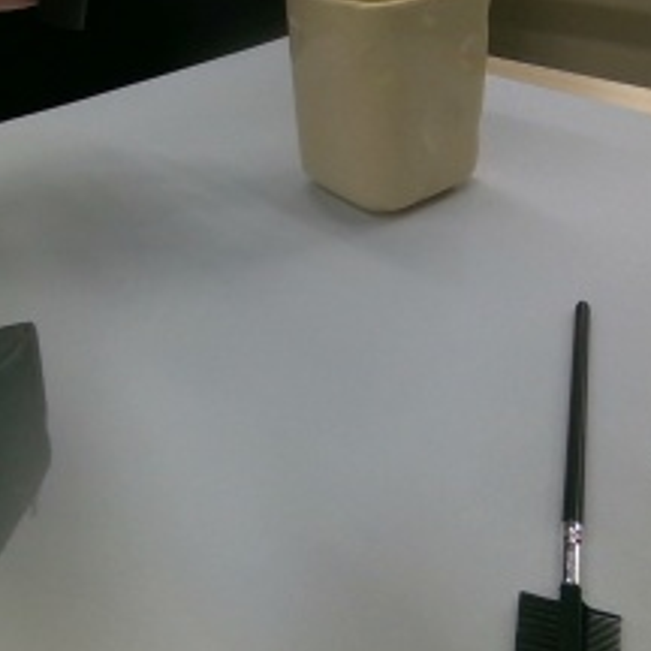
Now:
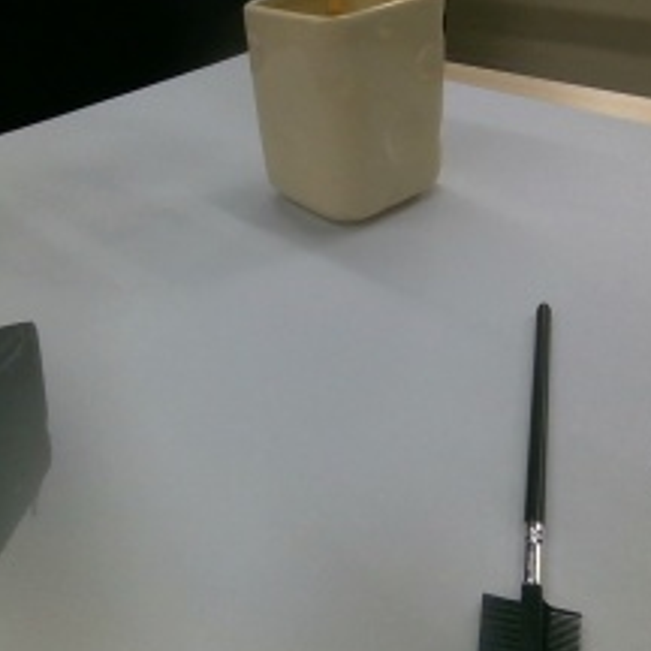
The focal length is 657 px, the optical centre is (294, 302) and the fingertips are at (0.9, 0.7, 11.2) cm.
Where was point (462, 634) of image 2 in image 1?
[497, 634]
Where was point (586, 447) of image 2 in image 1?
[625, 448]
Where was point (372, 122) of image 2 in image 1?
[412, 111]
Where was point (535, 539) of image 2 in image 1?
[573, 539]
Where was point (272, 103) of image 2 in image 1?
[310, 90]
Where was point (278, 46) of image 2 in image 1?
[319, 32]
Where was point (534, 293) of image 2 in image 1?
[573, 290]
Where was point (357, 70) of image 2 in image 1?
[398, 59]
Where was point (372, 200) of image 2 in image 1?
[408, 191]
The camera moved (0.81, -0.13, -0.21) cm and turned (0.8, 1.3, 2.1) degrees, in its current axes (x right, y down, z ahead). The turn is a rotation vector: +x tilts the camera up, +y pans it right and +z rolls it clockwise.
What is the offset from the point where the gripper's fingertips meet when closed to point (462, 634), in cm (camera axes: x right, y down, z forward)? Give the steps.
Same point in image 1: (497, 634)
Lens distortion: small
Without the rotation = (497, 634) rotated by (-0.8, -1.3, -2.1) degrees = (494, 636)
Disparity in x = 494 − 462 = 32 px
Pixels from centre = 494 − 294 = 200 px
Depth = (focal length × move right − pixels from centre × move ahead) / disparity = (657 × 0.81 − 200 × (-0.21)) / 32 = (532.17 − (-42)) / 32 = 574.17 / 32 = 17.9 cm
Right of the camera = (x − centre x) × depth / focal length = (462 − 294) × 17.9 / 657 = 4.6 cm
Down from the camera = (y − centre y) × depth / focal length = (634 − 302) × 17.9 / 657 = 9.0 cm
Offset = (right, down, depth) − fingertips = (4.6, 9.0, 17.9) − (0.9, 0.7, 11.2) = (3.7, 8.3, 6.7) cm
Would closing now pinch that exact spot? no
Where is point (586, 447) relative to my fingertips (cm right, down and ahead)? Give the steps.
Same point in image 1: (625, 448)
Lens distortion: small
Without the rotation = (625, 448) rotated by (-0.8, -1.3, -2.1) degrees = (613, 444)
Disparity in x = 613 − 586 = 27 px
Pixels from centre = 613 − 294 = 319 px
Depth = (focal length × move right − pixels from centre × move ahead) / disparity = (657 × 0.81 − 319 × (-0.21)) / 27 = (532.17 − (-66.99)) / 27 = 599.16 / 27 = 22.2 cm
Right of the camera = (x − centre x) × depth / focal length = (586 − 294) × 22.2 / 657 = 9.9 cm
Down from the camera = (y − centre y) × depth / focal length = (447 − 302) × 22.2 / 657 = 4.9 cm
Offset = (right, down, depth) − fingertips = (9.9, 4.9, 22.2) − (0.9, 0.7, 11.2) = (9.0, 4.2, 11.0) cm
Would closing now pinch that exact spot? no
